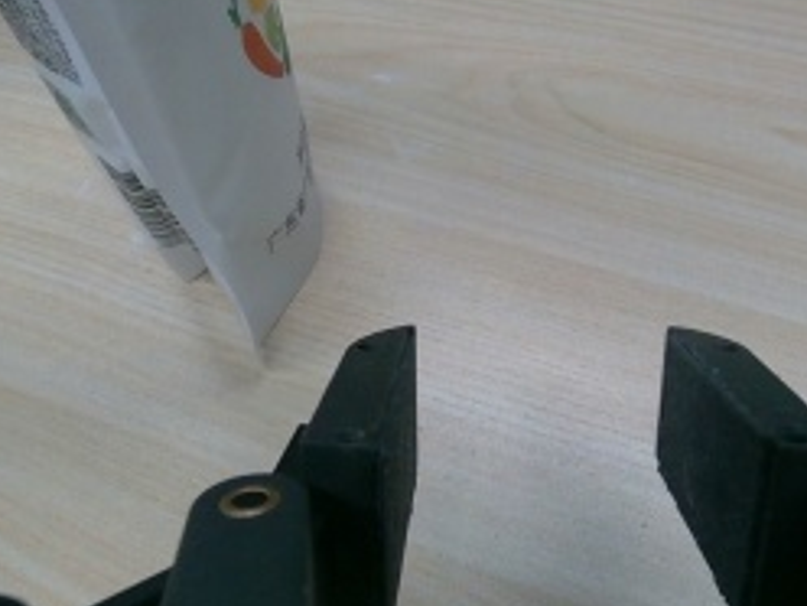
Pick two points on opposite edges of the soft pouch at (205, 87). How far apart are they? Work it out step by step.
Real span: about 4.3 cm
Opposite edges: (97, 156), (284, 38)
Span in pixels = sqrt((284 - 97)^2 + (156 - 38)^2) = 221 px
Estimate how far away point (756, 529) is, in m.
0.074
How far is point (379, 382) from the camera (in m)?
0.086
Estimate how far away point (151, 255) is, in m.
0.185
